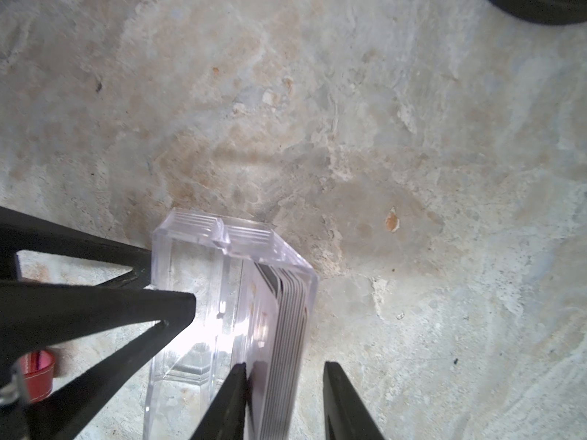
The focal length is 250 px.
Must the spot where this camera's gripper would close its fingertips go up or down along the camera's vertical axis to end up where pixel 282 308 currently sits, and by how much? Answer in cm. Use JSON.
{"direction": "up", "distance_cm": 3.1}

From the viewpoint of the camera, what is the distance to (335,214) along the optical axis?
0.145 m

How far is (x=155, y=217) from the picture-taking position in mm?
146

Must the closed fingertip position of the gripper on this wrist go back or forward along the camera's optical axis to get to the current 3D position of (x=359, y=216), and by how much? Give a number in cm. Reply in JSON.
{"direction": "forward", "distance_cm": 5.4}

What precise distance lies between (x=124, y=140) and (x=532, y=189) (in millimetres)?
229

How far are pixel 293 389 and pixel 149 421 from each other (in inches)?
6.06

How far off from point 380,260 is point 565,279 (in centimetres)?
10.6

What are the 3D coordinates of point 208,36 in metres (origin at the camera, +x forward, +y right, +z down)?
(0.135, -0.045, -0.090)

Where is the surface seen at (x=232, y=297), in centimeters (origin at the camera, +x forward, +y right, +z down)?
(14.9, -3.8, 4.5)

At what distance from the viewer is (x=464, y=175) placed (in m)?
0.141

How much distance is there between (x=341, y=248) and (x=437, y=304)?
0.218ft

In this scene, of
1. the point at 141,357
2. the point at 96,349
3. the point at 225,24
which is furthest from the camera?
the point at 96,349

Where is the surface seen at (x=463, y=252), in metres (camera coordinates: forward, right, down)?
(0.145, 0.098, 0.018)

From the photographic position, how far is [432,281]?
14.7 centimetres

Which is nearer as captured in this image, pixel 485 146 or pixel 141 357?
pixel 141 357

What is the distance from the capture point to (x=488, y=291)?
14.7 centimetres

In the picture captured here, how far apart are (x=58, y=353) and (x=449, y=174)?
0.268m

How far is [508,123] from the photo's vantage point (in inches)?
5.41

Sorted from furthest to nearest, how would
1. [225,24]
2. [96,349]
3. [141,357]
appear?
[96,349]
[225,24]
[141,357]

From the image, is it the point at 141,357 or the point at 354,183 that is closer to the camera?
the point at 141,357

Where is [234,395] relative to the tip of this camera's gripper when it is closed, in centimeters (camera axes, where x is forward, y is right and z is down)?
(-1.8, -1.4, -0.6)

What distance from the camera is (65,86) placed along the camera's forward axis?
139 millimetres

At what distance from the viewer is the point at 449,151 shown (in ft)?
0.458

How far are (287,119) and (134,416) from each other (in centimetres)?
21.1

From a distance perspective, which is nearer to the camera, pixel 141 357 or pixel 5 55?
pixel 141 357

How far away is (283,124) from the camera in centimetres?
14.0

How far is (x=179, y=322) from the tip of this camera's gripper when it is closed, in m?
0.054
